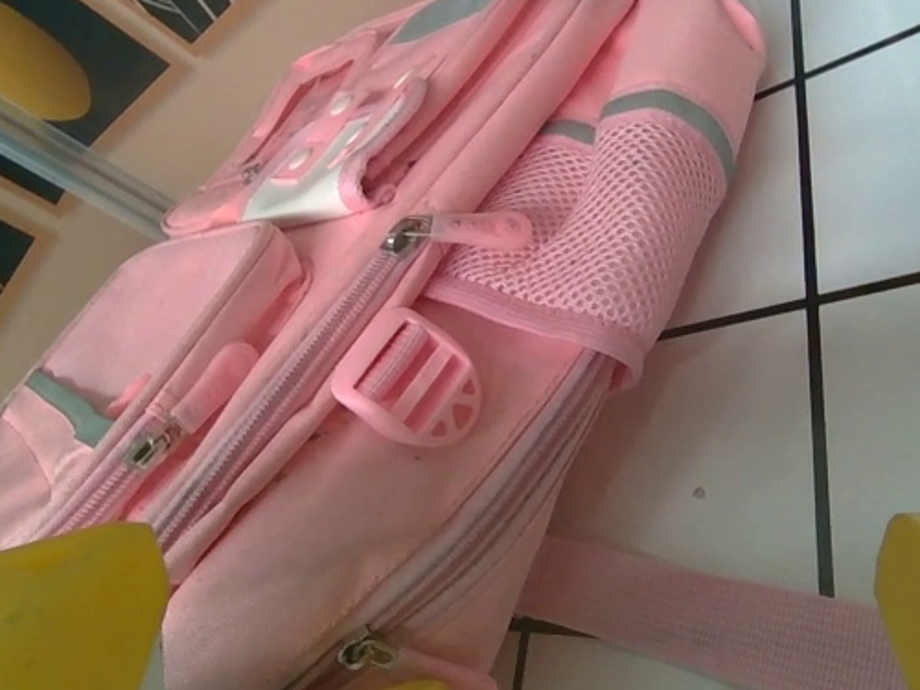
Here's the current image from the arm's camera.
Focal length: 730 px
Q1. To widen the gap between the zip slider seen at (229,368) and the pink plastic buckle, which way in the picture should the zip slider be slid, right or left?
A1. left

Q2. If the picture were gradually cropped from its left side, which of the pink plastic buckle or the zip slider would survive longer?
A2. the pink plastic buckle

